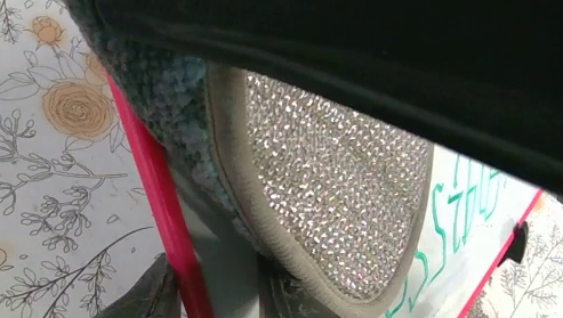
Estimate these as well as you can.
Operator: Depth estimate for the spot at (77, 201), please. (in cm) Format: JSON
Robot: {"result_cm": 24.1}
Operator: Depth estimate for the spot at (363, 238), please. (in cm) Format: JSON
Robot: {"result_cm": 17.5}
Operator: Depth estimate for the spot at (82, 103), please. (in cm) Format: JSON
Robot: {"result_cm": 27.3}
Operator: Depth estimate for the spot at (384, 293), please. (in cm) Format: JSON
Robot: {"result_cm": 19.2}
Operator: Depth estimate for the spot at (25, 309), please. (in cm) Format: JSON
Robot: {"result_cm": 20.3}
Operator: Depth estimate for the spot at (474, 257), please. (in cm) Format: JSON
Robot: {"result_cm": 29.7}
